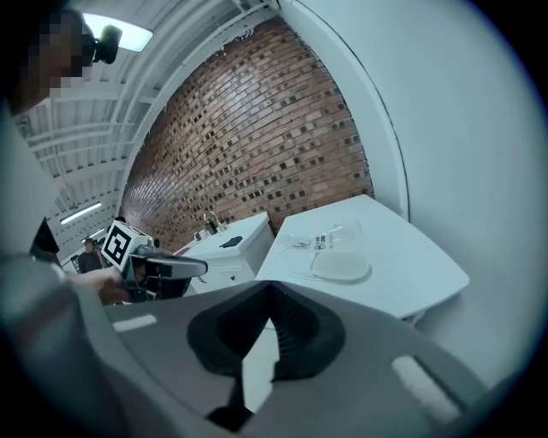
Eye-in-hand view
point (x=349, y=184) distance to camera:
0.82 m
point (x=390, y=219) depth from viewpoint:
0.42 m
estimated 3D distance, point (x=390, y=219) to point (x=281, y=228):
0.59 m
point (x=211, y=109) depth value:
0.87 m
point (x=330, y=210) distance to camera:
0.77 m
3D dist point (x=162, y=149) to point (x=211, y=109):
0.87 m
